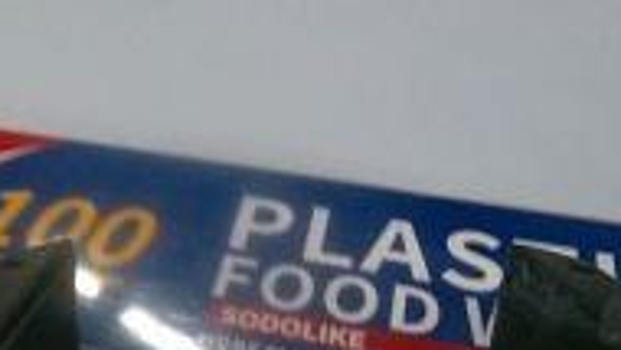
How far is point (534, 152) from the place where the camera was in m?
0.239

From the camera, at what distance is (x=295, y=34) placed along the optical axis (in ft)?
0.910

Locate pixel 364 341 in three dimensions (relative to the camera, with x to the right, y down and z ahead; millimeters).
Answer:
(9, 29, 122)

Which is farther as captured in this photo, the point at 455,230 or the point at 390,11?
the point at 390,11

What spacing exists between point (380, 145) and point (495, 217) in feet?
0.313

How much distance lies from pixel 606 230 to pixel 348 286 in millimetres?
53

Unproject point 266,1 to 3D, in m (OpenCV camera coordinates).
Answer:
(-0.019, -0.068, 0.292)

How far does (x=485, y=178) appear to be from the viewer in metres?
0.229

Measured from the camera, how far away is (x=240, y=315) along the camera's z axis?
124 millimetres

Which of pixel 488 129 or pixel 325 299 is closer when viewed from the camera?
pixel 325 299

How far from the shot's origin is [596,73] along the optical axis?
0.269 m

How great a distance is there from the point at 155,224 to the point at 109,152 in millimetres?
23

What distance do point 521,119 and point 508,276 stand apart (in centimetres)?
16.2

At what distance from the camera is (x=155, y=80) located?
25.4 cm

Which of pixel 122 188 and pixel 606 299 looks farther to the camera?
pixel 122 188

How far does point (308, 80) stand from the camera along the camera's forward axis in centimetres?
25.8

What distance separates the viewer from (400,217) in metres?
0.142

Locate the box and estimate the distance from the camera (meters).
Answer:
[374,305], 0.127 meters
